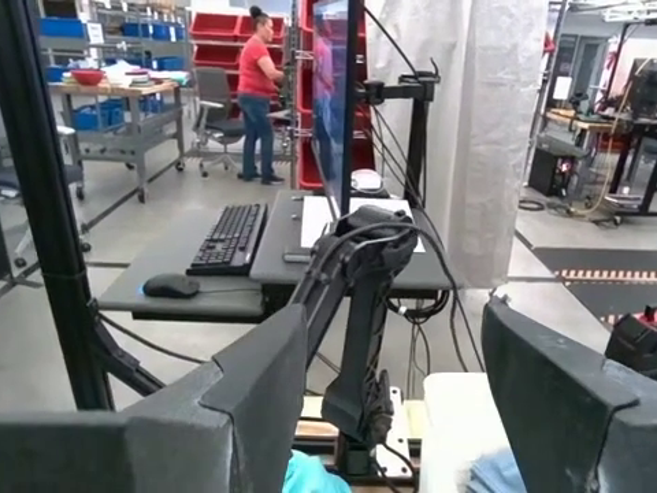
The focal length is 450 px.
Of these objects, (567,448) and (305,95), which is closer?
(567,448)

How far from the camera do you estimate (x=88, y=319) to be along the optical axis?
54.3 centimetres

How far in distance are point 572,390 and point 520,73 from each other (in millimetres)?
2114

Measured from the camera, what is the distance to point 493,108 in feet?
6.345

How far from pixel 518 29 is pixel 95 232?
3.027 meters

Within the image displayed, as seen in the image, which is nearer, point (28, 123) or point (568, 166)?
point (28, 123)

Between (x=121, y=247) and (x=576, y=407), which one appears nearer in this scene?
(x=576, y=407)

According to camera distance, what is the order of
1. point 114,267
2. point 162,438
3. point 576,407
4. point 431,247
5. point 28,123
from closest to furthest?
1. point 162,438
2. point 576,407
3. point 28,123
4. point 431,247
5. point 114,267

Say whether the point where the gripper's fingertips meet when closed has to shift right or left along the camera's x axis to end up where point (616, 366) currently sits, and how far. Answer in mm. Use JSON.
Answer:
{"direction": "right", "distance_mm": 32}

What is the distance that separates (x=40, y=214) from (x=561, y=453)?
538mm

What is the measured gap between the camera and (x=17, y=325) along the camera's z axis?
2.323m

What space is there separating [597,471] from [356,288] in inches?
18.26

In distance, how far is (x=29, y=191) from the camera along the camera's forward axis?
46.9cm

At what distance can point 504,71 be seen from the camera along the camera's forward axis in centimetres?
187.0

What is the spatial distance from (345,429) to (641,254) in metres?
3.497

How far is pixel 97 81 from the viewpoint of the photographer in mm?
3710

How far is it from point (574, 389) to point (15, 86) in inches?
20.56

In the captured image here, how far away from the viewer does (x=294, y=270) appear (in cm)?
95.5

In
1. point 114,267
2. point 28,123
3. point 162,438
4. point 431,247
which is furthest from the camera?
point 114,267

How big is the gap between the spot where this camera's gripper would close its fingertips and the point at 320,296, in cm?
33.7

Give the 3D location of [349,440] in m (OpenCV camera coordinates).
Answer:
(0.031, 0.278, 0.634)

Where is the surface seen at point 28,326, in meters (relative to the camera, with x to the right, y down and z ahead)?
(-1.532, 0.410, 2.314)

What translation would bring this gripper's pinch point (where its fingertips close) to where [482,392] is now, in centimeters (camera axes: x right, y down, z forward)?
(18.4, 16.9, 45.3)

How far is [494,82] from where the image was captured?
1.889 metres

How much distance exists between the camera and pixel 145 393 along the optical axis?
1.900 ft

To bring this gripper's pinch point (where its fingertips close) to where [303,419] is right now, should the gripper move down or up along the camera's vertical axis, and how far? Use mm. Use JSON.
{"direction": "down", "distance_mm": 267}

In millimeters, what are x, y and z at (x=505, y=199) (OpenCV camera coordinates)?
(857, -227, 2102)
